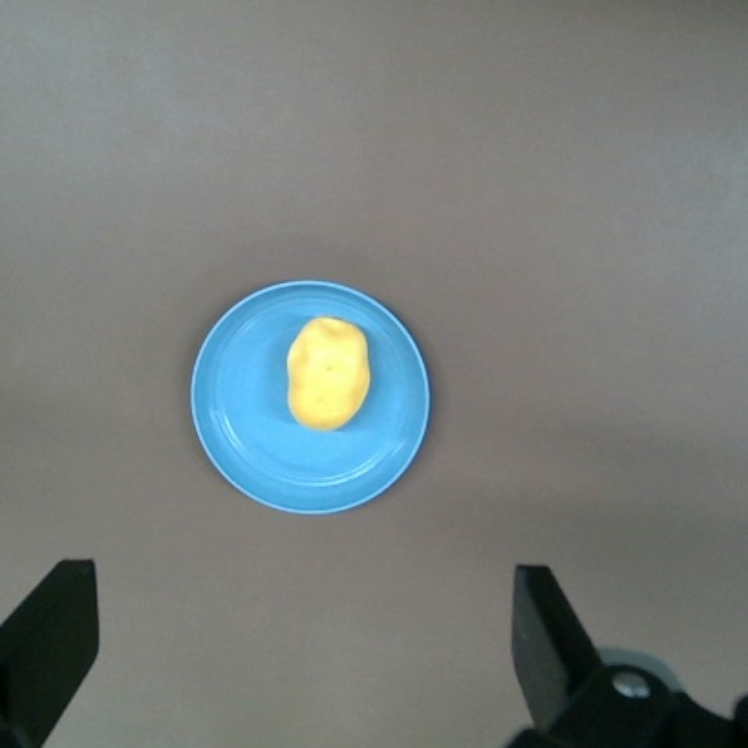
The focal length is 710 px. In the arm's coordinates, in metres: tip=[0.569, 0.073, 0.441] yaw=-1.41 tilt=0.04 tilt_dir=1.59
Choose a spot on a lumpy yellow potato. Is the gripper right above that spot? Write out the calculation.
Lumpy yellow potato: at (330, 348)
Going straight down, the gripper lands at: (362, 341)
Error right in the image: about -0.025 m
Error up in the image: about -0.004 m
Image right, in the arm's axes = (cos(yaw), sin(yaw)) = (cos(-1.41), sin(-1.41)) = (0.160, -0.987)
Image up, in the arm's axes = (-sin(yaw), cos(yaw)) = (0.987, 0.160)
Move = error right * image right + error up * image up = -0.025 * (0.160, -0.987) + (-0.004) * (0.987, 0.160) = (-0.008, 0.024) m
Target = tip + move = (0.569, 0.073) + (-0.008, 0.024) = (0.561, 0.097) m
Length of the move = sqrt((-0.008)^2 + 0.024^2) = 0.025 m
Lined up (within 0.02 m)? 0.025 >= 0.02, so no
